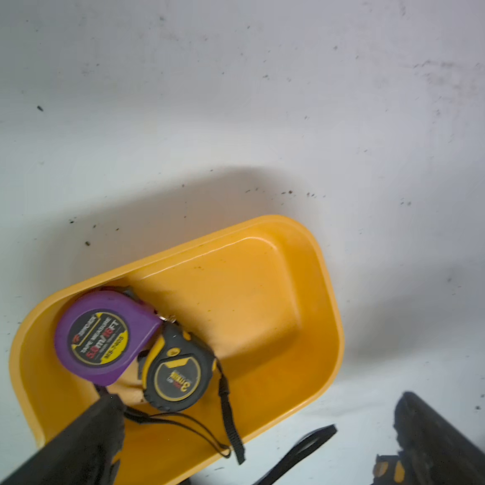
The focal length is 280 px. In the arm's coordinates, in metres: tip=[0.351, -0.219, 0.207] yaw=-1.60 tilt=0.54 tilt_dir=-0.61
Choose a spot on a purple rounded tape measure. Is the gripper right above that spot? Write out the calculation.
Purple rounded tape measure: pixel (103, 335)
Spot straight below the gripper: (198, 297)
Offset right in the image ≈ -0.078 m
Offset up in the image ≈ -0.018 m
Image right, in the arm's axes = (cos(yaw), sin(yaw)) = (cos(-1.60), sin(-1.60)) = (-0.029, -1.000)
Image up, in the arm's axes = (-sin(yaw), cos(yaw)) = (1.000, -0.029)
Move = offset right × image right + offset up × image up = -0.078 × (-0.029, -1.000) + (-0.018) × (1.000, -0.029) = (-0.016, 0.079) m
Goal = tip + move = (0.351, -0.219) + (-0.016, 0.079) = (0.335, -0.140) m
Length of the move = √((-0.016)² + 0.079²) = 0.081 m
Lined up (within 0.02 m)? 0.081 ≥ 0.02, so no
